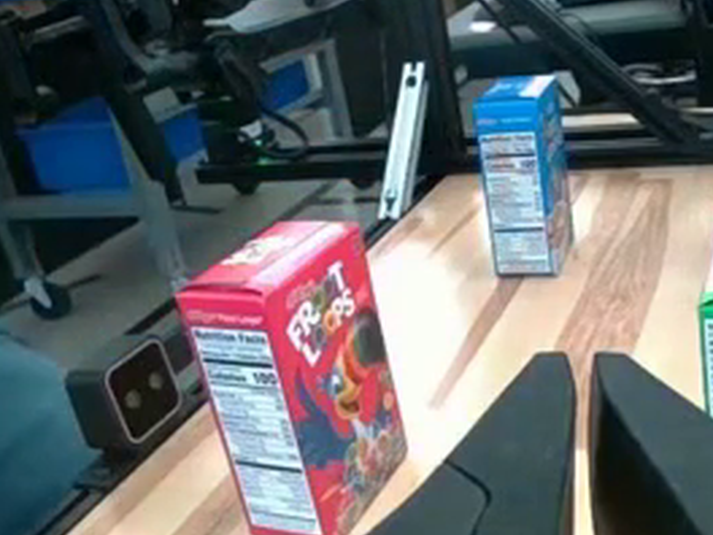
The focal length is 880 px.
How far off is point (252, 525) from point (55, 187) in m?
2.707

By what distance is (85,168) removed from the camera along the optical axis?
9.242 feet

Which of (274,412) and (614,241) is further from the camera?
(614,241)

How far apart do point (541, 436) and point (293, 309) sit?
26.7 centimetres

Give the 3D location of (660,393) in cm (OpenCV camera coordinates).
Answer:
(3.2, 1.3, 8.8)

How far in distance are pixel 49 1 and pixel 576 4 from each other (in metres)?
0.726

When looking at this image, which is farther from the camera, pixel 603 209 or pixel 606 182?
pixel 606 182

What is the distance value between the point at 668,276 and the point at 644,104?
0.790ft

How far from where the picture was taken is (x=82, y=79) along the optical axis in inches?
34.53

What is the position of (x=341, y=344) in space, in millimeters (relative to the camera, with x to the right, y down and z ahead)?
(-4, 32, 370)

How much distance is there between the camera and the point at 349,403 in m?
0.379

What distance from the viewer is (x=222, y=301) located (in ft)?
1.113

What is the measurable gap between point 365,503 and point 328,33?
649mm

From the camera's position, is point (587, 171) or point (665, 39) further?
point (665, 39)

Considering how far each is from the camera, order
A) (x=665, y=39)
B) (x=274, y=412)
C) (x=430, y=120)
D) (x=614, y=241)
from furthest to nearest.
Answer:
(x=665, y=39) → (x=430, y=120) → (x=614, y=241) → (x=274, y=412)

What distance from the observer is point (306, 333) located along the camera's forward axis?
35.2 centimetres

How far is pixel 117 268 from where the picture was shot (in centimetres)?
330.0

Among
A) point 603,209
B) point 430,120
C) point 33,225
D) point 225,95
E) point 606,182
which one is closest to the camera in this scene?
point 603,209

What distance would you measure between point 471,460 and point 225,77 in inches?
34.26

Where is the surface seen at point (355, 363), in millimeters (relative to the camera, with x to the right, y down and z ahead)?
(1, 40, 378)

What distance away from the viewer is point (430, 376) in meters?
0.487

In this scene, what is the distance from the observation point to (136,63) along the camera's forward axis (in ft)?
2.842

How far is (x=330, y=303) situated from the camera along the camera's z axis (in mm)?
361
